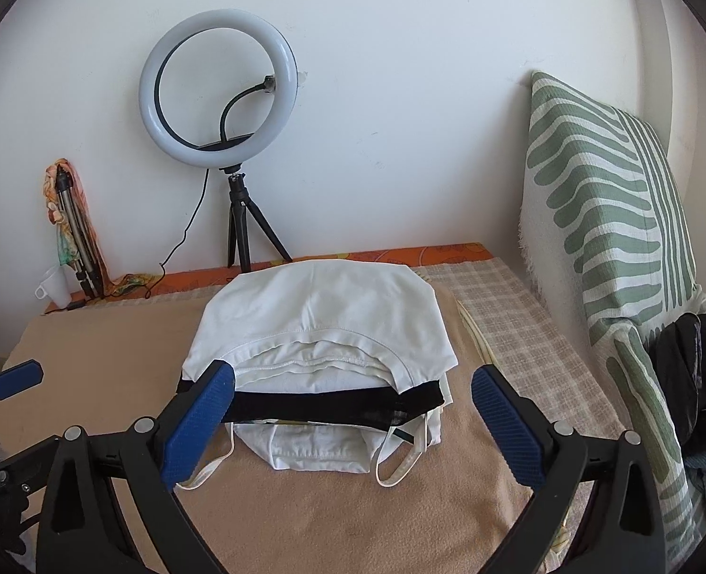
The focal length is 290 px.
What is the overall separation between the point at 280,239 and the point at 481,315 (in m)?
0.387

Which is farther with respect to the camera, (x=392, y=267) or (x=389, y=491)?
(x=392, y=267)

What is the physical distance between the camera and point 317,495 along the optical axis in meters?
0.212

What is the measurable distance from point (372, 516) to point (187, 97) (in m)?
0.620

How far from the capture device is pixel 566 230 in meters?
0.408

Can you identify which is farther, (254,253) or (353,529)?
(254,253)

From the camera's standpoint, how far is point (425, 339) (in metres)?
0.245

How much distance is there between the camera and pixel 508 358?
0.334m

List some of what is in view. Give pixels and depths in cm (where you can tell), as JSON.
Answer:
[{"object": "green striped pillow", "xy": [609, 211]}, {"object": "black garment", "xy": [340, 405], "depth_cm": 23.4}]

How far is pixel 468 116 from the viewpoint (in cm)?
44.7

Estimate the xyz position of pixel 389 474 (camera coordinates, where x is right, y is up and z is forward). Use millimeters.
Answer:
(33, -171, 224)

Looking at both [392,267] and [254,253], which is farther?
[254,253]

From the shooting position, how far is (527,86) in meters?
0.408

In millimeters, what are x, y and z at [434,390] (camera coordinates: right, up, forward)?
(67, -85, 221)

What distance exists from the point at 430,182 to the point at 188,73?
490mm

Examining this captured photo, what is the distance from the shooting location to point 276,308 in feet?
0.991

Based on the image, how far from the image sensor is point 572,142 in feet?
1.173

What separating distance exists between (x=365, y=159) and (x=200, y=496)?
21.39 inches
